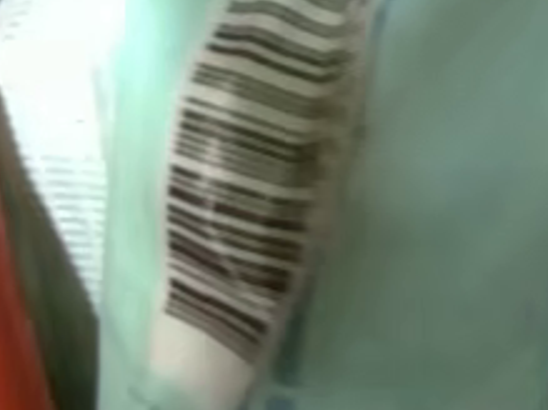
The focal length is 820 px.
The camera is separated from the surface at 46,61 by 6 cm.
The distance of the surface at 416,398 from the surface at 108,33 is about 3 cm.
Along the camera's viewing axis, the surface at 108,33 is 6 cm out.
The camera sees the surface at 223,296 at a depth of 5 cm.
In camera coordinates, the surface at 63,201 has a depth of 6 cm.
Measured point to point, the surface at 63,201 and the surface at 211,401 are 2 cm apart.
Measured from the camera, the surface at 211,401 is 5 cm away.
